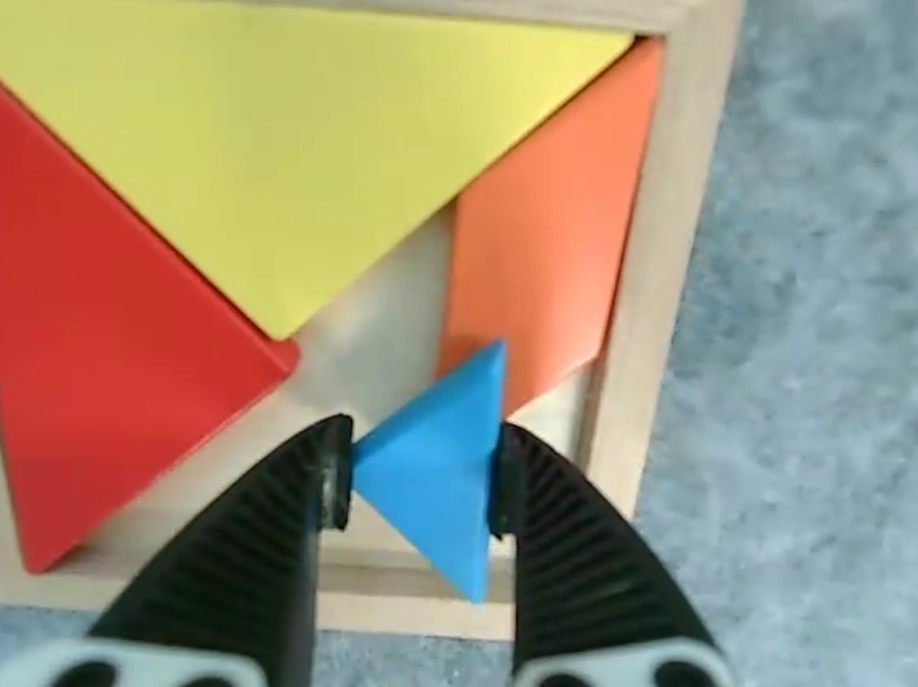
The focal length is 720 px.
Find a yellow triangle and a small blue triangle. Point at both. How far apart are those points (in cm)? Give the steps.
Yellow triangle: at (282, 138), depth ≈ 10.2 cm
Small blue triangle: at (422, 466), depth ≈ 10.9 cm
Gap in the image plane ≈ 5.2 cm
Depth gap = 10.9 - 10.2 = 0.7 cm
Distance = √(gap in the image plane² + depth gap²) = √(5.2² + 0.7²) = 5.2 cm
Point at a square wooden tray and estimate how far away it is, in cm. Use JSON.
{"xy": [378, 330], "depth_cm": 12.1}
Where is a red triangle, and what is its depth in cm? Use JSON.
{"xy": [122, 362], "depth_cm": 11.7}
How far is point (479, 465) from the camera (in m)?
0.11
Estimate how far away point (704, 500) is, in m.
0.13
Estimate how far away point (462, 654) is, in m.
0.15
